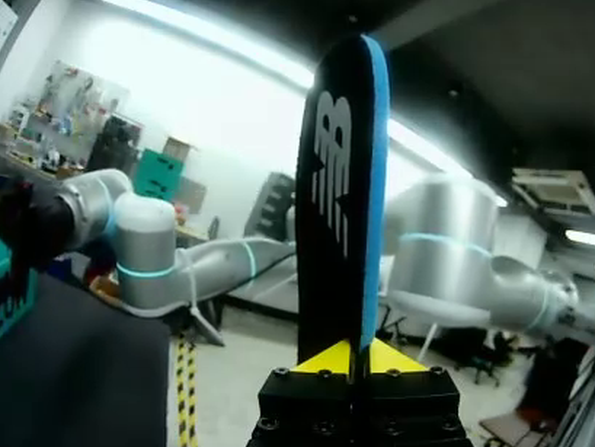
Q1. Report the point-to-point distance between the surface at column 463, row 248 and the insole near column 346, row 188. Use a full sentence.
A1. The segment joining the surface at column 463, row 248 and the insole near column 346, row 188 has a length of 26 centimetres.

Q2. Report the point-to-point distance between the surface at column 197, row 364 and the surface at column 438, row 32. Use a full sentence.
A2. The segment joining the surface at column 197, row 364 and the surface at column 438, row 32 has a length of 353 centimetres.

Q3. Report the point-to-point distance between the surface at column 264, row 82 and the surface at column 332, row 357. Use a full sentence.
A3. The segment joining the surface at column 264, row 82 and the surface at column 332, row 357 has a length of 334 centimetres.

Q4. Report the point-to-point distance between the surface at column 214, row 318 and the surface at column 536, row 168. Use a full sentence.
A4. The segment joining the surface at column 214, row 318 and the surface at column 536, row 168 has a length of 394 centimetres.

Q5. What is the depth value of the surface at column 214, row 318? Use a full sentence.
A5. From the lens, the surface at column 214, row 318 is about 276 centimetres away.

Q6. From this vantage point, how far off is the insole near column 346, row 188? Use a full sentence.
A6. The insole near column 346, row 188 sits 12 centimetres from the camera.

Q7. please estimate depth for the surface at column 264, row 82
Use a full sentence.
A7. Along the camera's viewing axis, the surface at column 264, row 82 is 304 centimetres out.

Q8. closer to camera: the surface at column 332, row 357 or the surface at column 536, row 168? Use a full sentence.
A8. For the surface at column 332, row 357 versus the surface at column 536, row 168, closer to the camera is the surface at column 332, row 357.

